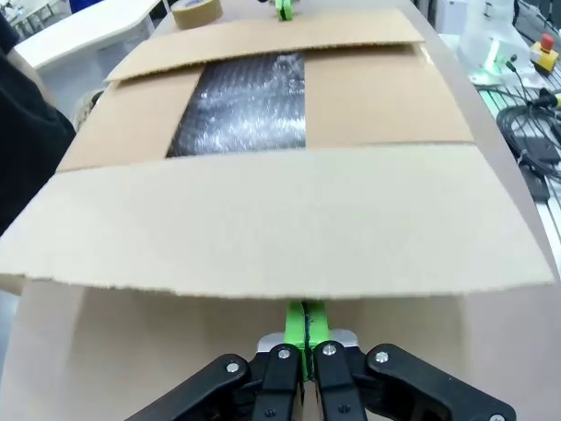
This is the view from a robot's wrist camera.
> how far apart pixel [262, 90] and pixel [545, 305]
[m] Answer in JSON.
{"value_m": 0.326}
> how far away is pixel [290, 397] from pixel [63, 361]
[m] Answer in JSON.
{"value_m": 0.304}
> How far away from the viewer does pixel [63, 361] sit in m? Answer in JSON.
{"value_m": 0.264}
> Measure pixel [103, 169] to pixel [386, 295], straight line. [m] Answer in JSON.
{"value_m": 0.231}
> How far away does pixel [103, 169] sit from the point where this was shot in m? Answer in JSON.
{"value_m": 0.243}
